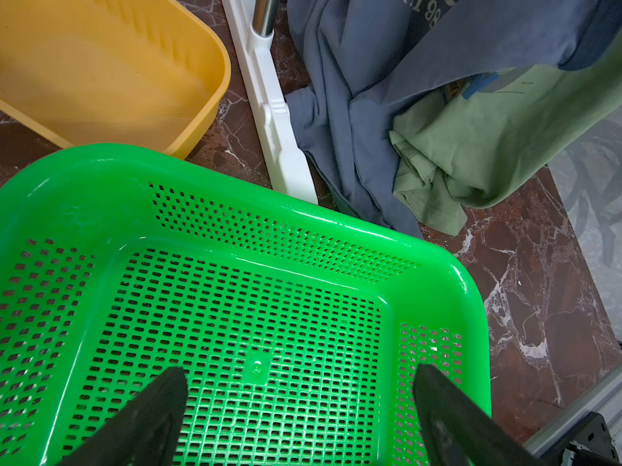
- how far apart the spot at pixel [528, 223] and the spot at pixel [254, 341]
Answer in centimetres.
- distance from the spot at pixel [528, 223] to the spot at pixel [254, 341] is roughly 50cm
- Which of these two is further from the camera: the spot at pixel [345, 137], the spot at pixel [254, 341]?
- Ranking the spot at pixel [345, 137] and the spot at pixel [254, 341] by depth, the farther comes out as the spot at pixel [345, 137].
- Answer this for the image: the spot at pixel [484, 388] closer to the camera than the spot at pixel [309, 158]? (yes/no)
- Yes
